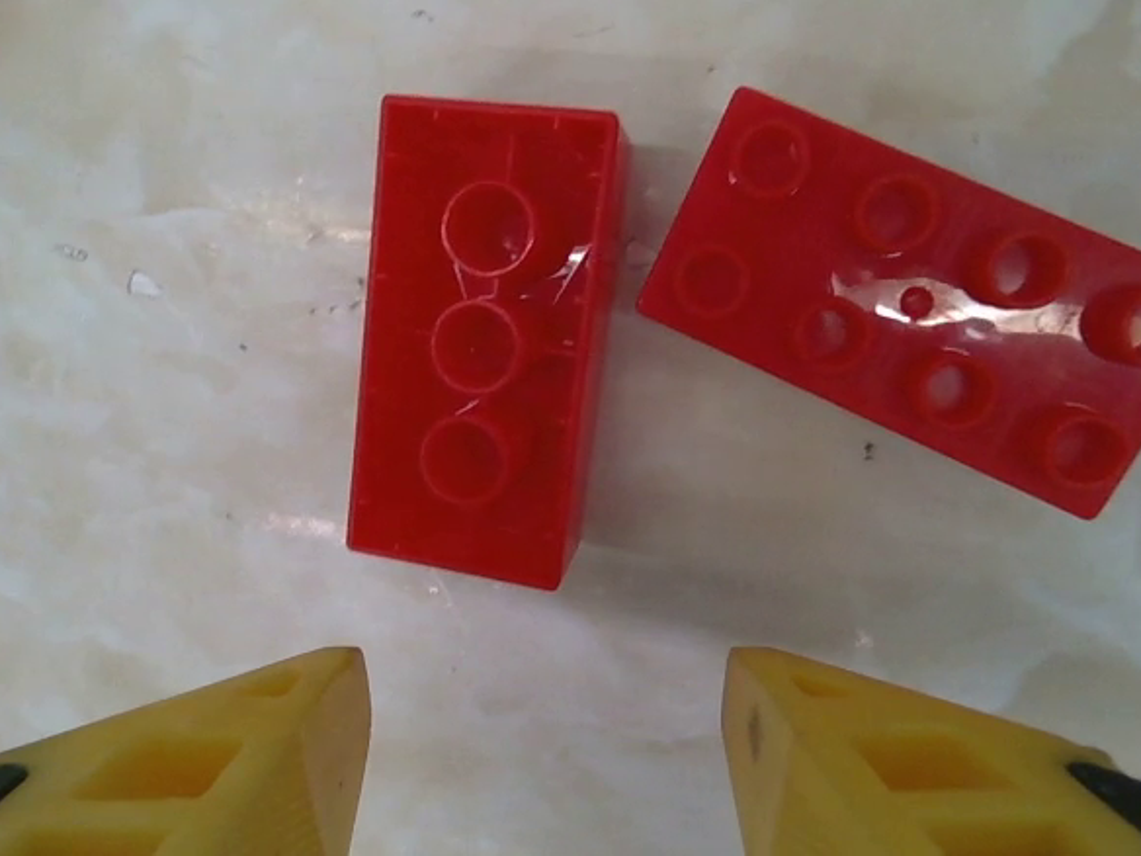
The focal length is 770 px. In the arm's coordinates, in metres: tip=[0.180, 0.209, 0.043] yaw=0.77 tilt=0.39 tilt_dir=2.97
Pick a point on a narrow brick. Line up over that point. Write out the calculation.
Narrow brick: at (485, 364)
Where the gripper would land: (596, 577)
Gap right in the image ≈ -0.013 m
Gap up in the image ≈ 0.037 m
Image right, in the arm's axes = (cos(yaw), sin(yaw)) = (cos(0.77), sin(0.77)) = (0.718, 0.696)
Image up, in the arm's axes = (-sin(yaw), cos(yaw)) = (-0.696, 0.718)
Move = gap right × image right + gap up × image up = -0.013 × (0.718, 0.696) + 0.037 × (-0.696, 0.718) = (-0.035, 0.018) m
New position = tip + move = (0.180, 0.209) + (-0.035, 0.018) = (0.145, 0.227) m
Distance to move = √((-0.035)² + 0.018²) = 0.039 m
Lined up before moving (within 0.02 m)? 0.039 ≥ 0.02, so no
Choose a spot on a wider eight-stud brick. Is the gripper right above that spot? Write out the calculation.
Wider eight-stud brick: at (913, 299)
Where the gripper would land: (596, 577)
Gap right in the image ≈ 0.042 m
Gap up in the image ≈ 0.046 m
Image right, in the arm's axes = (cos(yaw), sin(yaw)) = (cos(0.77), sin(0.77)) = (0.718, 0.696)
Image up, in the arm's axes = (-sin(yaw), cos(yaw)) = (-0.696, 0.718)
Move = gap right × image right + gap up × image up = 0.042 × (0.718, 0.696) + 0.046 × (-0.696, 0.718) = (-0.002, 0.062) m
New position = tip + move = (0.180, 0.209) + (-0.002, 0.062) = (0.178, 0.271) m
Distance to move = √((-0.002)² + 0.062²) = 0.062 m
Lined up (within 0.02 m)? 0.062 ≥ 0.02, so no
